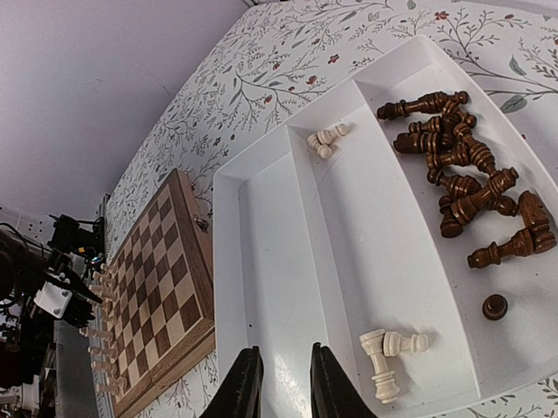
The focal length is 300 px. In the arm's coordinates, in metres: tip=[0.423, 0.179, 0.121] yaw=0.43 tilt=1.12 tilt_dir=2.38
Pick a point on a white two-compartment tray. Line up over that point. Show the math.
White two-compartment tray: pixel (332, 252)
Going straight down, the gripper lands at: (383, 355)
Gap right in the image ≈ -0.035 m
Gap up in the image ≈ 0.084 m
Image right, in the arm's axes = (cos(yaw), sin(yaw)) = (cos(0.43), sin(0.43)) = (0.909, 0.417)
Image up, in the arm's axes = (-sin(yaw), cos(yaw)) = (-0.417, 0.909)
Move = gap right × image right + gap up × image up = -0.035 × (0.909, 0.417) + 0.084 × (-0.417, 0.909) = (-0.067, 0.062) m
Goal = tip + move = (0.423, 0.179) + (-0.067, 0.062) = (0.356, 0.241) m
Length of the move = √((-0.067)² + 0.062²) = 0.091 m
Lined up already (within 0.02 m)? 0.091 ≥ 0.02, so no
